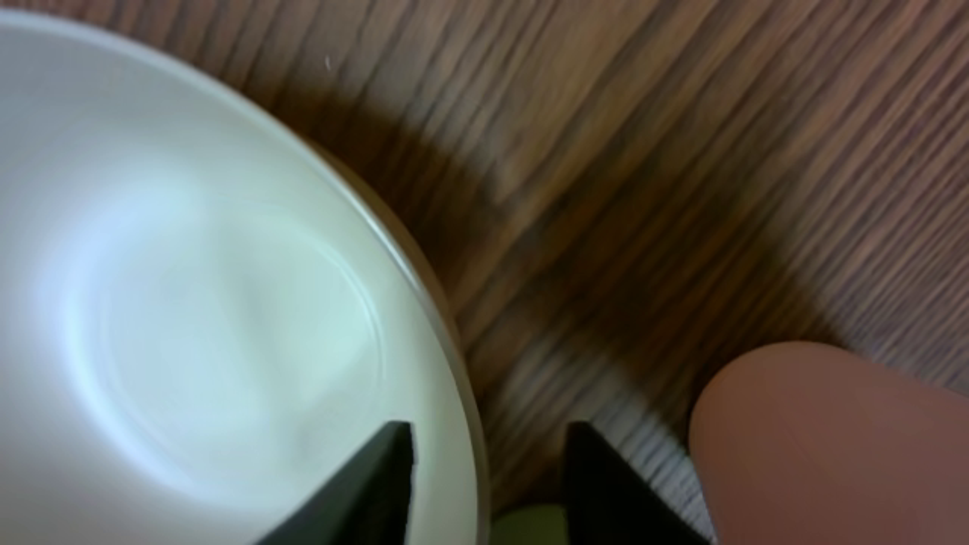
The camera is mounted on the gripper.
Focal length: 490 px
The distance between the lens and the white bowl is 156 mm.
